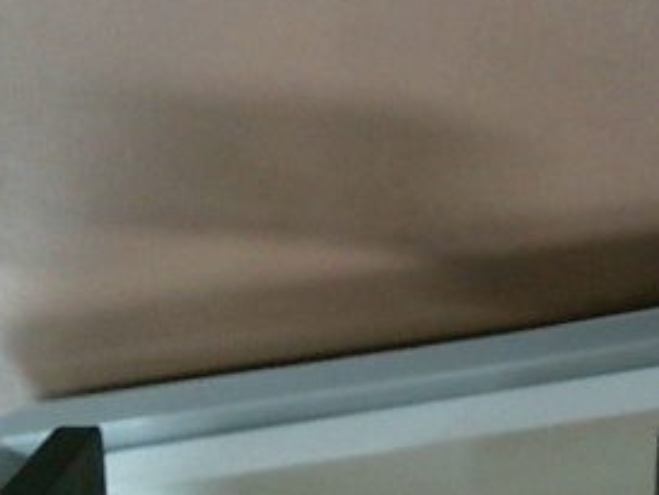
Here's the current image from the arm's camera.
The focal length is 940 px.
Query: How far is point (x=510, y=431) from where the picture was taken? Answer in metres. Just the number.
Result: 0.218
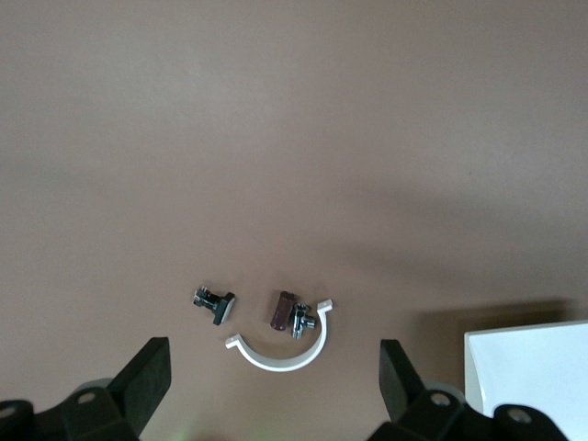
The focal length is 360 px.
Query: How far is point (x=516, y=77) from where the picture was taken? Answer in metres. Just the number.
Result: 0.524
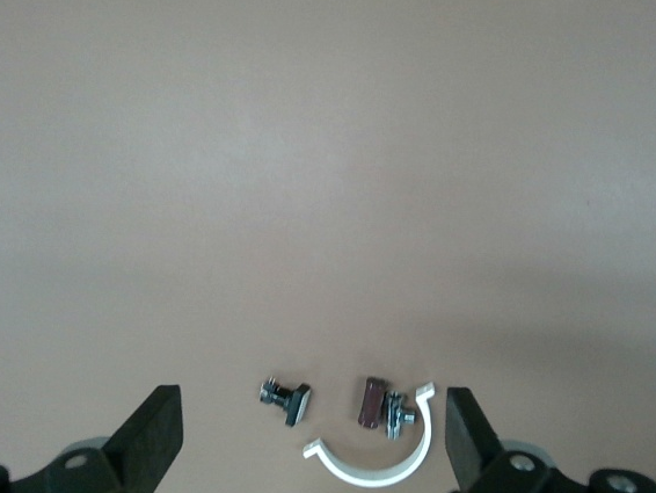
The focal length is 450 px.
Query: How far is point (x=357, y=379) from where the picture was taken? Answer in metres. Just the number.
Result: 0.612
